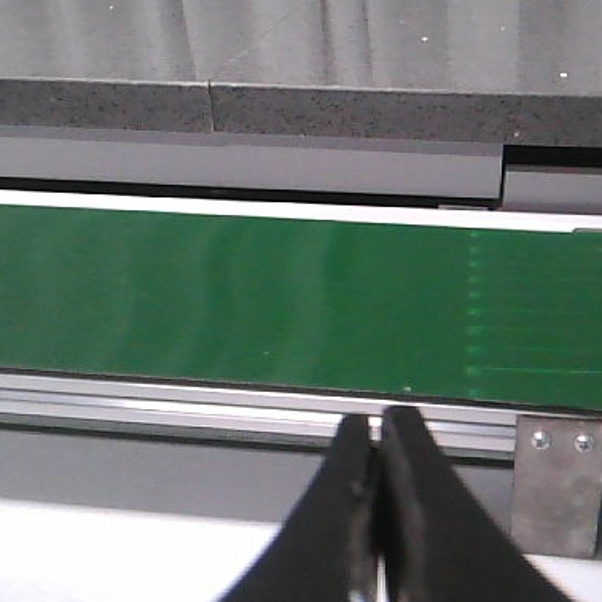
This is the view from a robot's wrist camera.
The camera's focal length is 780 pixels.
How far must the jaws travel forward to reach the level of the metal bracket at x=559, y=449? It's 15.4 cm.
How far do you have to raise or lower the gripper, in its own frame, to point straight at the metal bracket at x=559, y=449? Shift 10.2 cm down.
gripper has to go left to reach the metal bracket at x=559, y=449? No.
